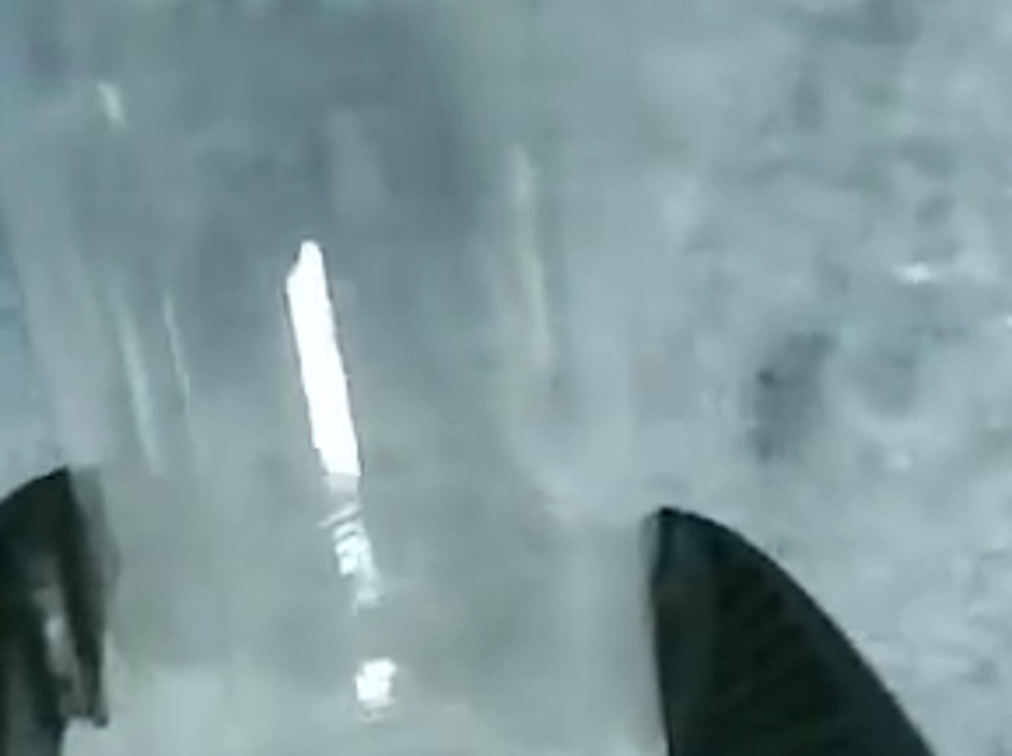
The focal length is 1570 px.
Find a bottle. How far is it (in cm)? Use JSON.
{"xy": [288, 131], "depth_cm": 11.6}
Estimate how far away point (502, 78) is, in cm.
11.4
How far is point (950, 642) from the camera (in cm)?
14.2
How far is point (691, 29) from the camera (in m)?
0.118
